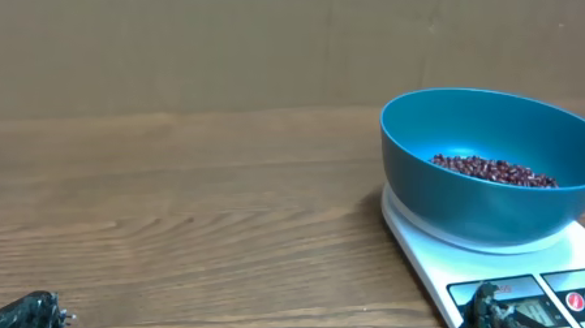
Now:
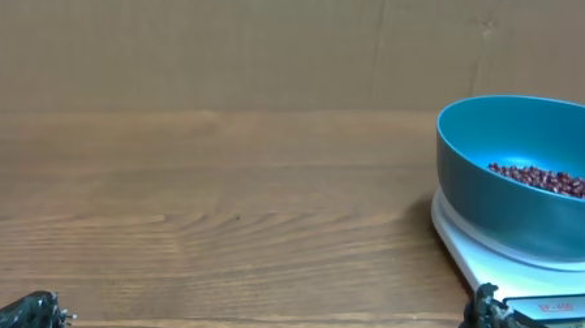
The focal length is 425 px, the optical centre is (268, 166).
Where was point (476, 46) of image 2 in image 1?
[423, 41]
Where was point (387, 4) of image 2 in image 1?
[336, 2]
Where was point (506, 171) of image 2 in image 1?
[450, 161]
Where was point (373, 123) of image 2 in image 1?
[327, 119]
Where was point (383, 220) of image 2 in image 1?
[335, 215]
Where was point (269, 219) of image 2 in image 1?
[222, 219]
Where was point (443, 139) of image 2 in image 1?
[387, 135]
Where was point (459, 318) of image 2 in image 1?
[407, 306]
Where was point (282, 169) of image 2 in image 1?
[236, 169]
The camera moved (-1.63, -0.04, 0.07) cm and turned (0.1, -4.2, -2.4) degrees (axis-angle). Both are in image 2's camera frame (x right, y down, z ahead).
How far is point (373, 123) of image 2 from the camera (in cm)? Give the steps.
Same point in image 1: (327, 119)
Lens distortion: small
Corrected for the turn = (327, 119) rotated by (-0.1, 4.2, 2.4) degrees = (361, 122)
Disparity in x = 361 - 373 = -12 px
Pixels from centre = 361 - 268 = 93 px
Depth = (focal length × move right - pixels from centre × move ahead) / disparity = (425 × (-1.63) - 93 × 0.07) / (-12) = (-692.75 - 6.51) / (-12) = -699.26 / (-12) = 58.3 cm
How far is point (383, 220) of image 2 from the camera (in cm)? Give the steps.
Same point in image 1: (335, 215)
Lens distortion: small
Corrected for the turn = (335, 215) rotated by (-0.1, 4.2, 2.4) degrees = (365, 220)
Disparity in x = 365 - 383 = -18 px
Pixels from centre = 365 - 268 = 97 px
Depth = (focal length × move right - pixels from centre × move ahead) / disparity = (425 × (-1.63) - 97 × 0.07) / (-18) = (-692.75 - 6.79) / (-18) = -699.54 / (-18) = 38.9 cm
